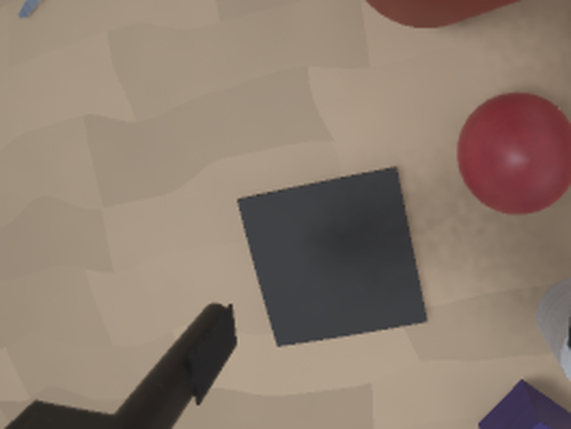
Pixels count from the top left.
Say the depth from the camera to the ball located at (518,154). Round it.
Approximately 5 inches.

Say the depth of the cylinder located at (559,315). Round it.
Approximately 6 inches.

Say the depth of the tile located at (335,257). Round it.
Approximately 8 inches.

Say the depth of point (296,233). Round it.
Approximately 8 inches.

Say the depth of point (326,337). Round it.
Approximately 8 inches.

